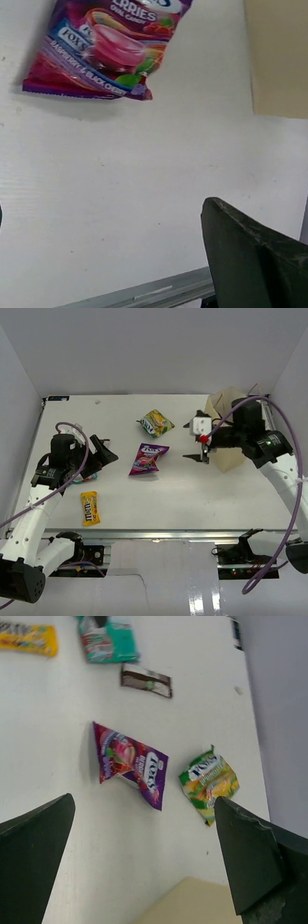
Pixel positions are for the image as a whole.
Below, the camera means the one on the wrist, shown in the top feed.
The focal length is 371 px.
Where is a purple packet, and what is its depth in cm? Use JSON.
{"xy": [110, 18], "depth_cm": 32.9}
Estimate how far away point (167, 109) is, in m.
0.448
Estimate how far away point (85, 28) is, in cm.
31.4
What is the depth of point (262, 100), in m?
0.561
